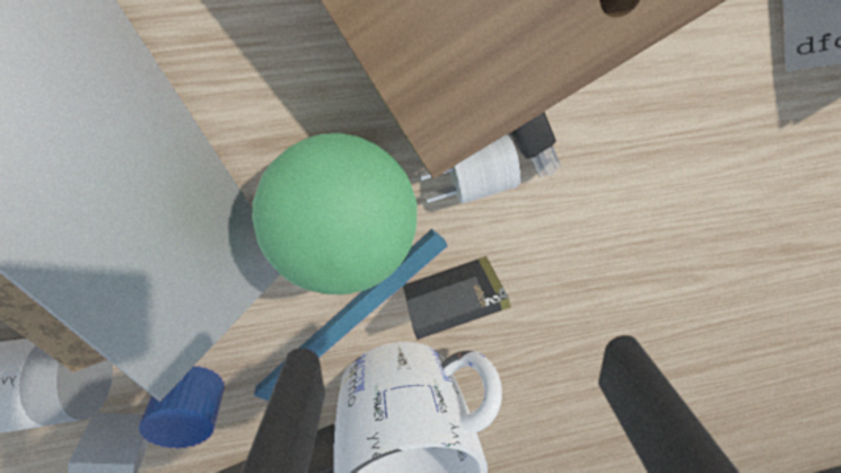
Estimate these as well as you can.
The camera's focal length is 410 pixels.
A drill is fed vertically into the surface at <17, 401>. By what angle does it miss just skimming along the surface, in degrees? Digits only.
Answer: 64
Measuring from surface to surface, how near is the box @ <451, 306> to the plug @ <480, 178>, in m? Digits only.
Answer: 0.049
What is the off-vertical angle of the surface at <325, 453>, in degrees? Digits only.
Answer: 0
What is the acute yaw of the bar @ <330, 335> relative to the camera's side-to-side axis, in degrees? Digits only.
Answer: 43
